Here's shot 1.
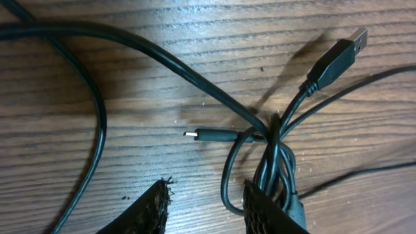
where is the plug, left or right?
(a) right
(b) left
a

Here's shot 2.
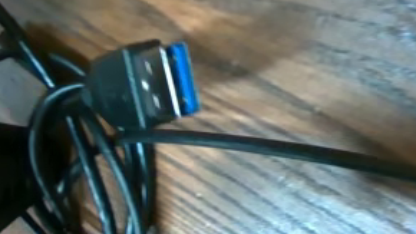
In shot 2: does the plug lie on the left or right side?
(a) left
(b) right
a

